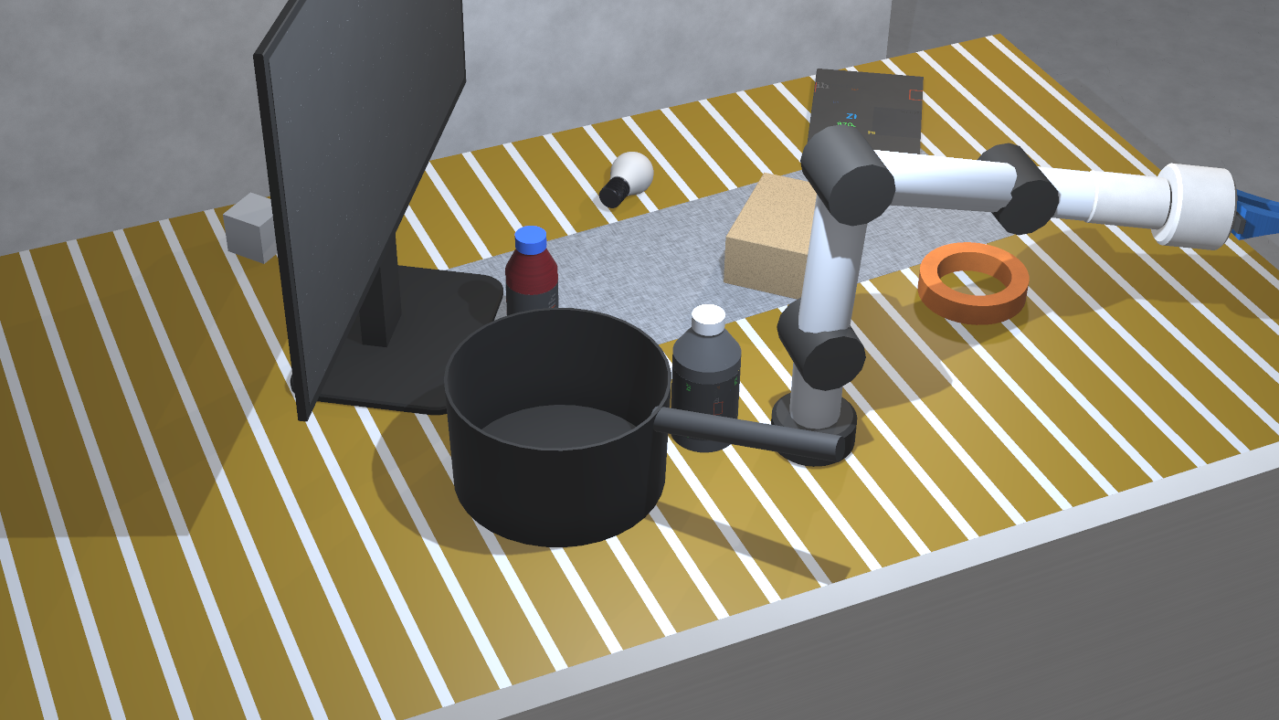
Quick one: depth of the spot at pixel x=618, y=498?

1.72 m

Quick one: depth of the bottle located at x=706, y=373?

1.78 m

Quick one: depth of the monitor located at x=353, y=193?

1.72 m

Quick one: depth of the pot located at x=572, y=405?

1.89 m

